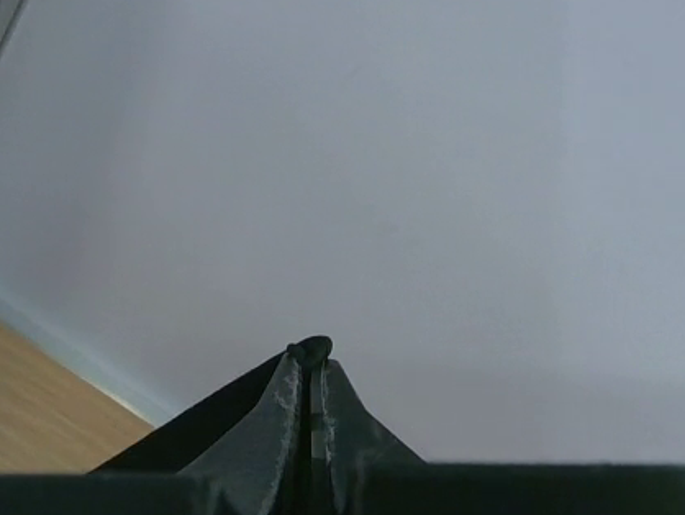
Question: Quick one: depth of the point at x=141, y=297, in inches?
Answer: 28.2

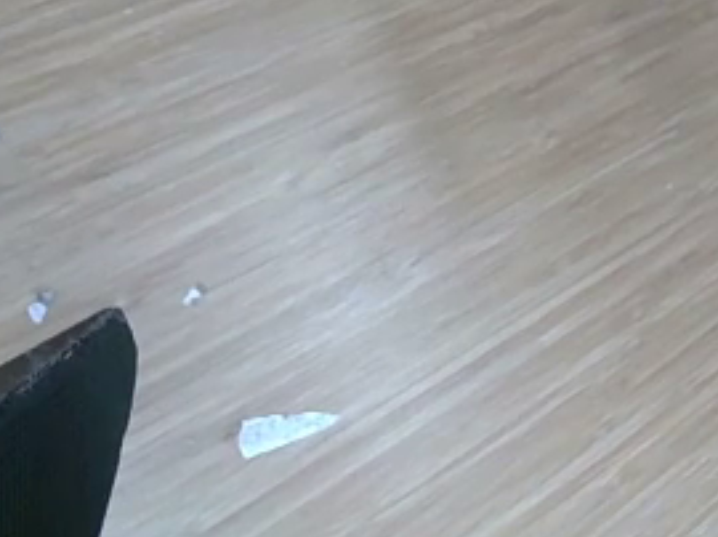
Question: Quick one: depth of the point at x=301, y=203, in inches?
Answer: 14.0

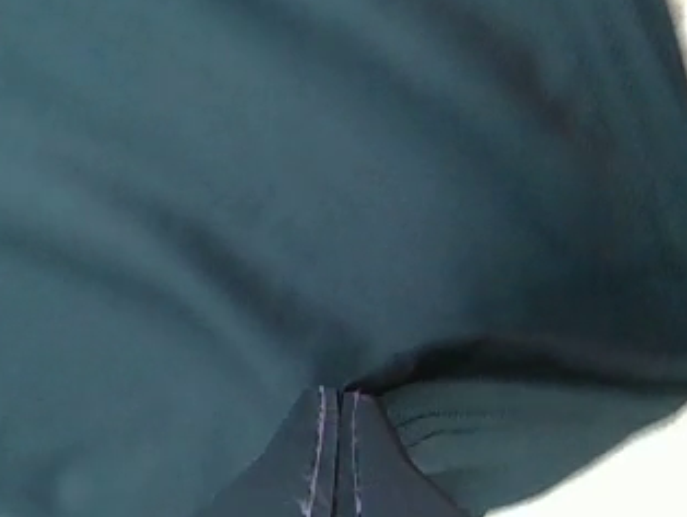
Question: Quick one: depth of the point at x=202, y=99, in inches?
Answer: 9.4

